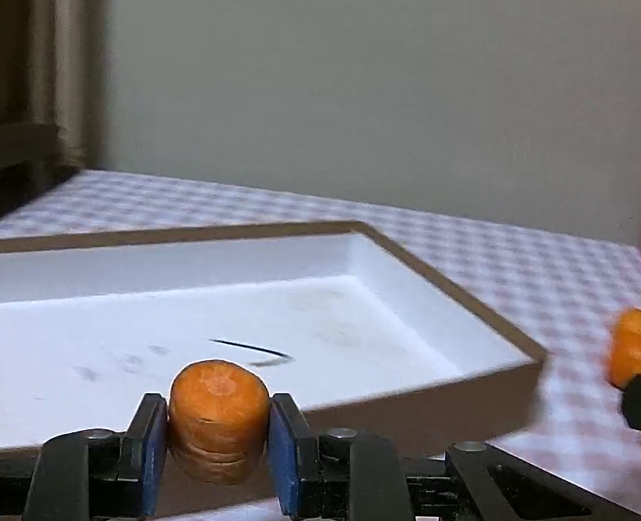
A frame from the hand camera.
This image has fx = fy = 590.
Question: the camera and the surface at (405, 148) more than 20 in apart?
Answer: Yep

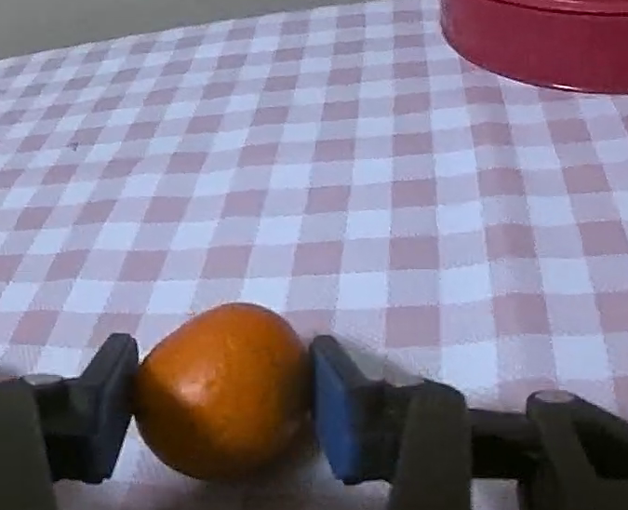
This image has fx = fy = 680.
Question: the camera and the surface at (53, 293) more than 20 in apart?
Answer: Nope

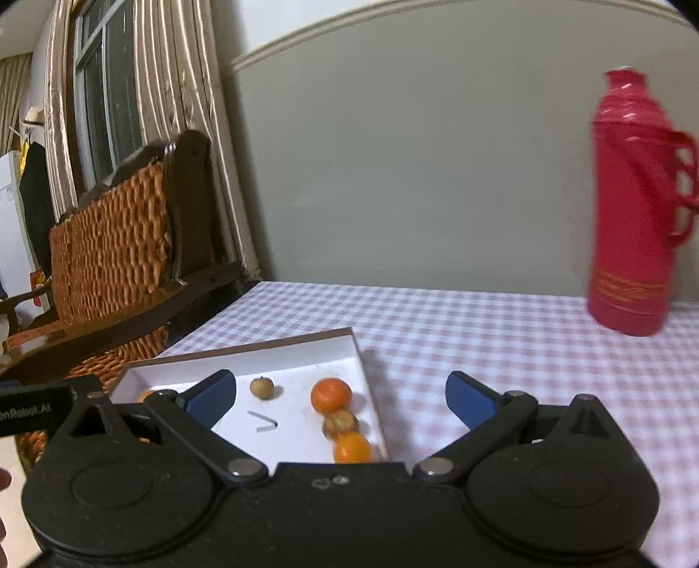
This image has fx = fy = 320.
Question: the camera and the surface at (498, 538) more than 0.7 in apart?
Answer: Yep

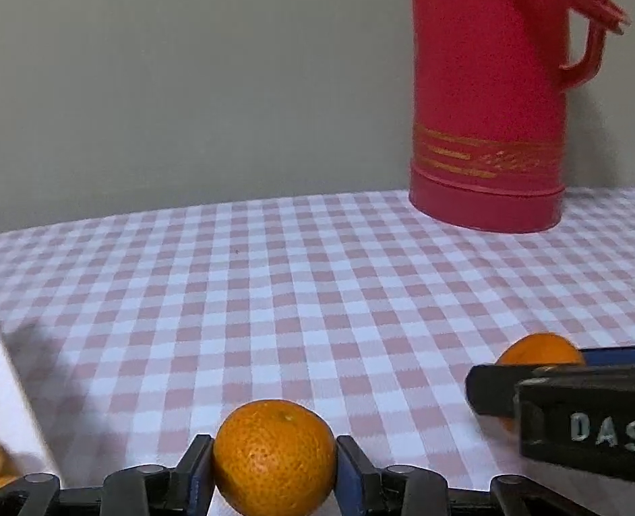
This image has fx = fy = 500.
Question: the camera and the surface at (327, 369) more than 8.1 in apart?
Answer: Yep

